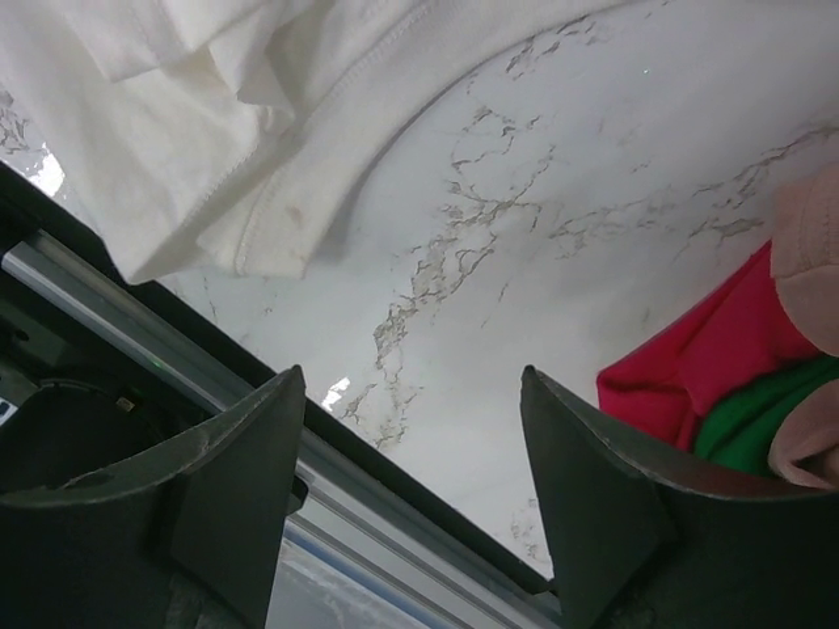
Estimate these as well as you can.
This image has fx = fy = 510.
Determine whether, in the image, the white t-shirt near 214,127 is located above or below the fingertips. above
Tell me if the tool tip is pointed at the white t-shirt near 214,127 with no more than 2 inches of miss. no
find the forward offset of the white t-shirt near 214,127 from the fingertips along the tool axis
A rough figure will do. 2 inches
